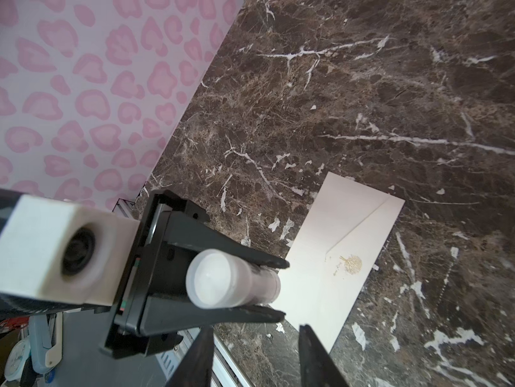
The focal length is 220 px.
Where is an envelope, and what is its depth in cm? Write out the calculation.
Position in the image: (344, 230)
Edge pixels: (295, 328), (367, 186)
Span in the image = sqrt((367 - 295)**2 + (328 - 186)**2) = 159 px
Real span ~ 21.7 cm
Distance from the camera = focal length * real span / span in the image = 220 * 21.7 / 159 = 30.0 cm
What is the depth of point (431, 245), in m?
0.260
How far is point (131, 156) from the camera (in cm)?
64.2
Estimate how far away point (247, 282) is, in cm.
11.5
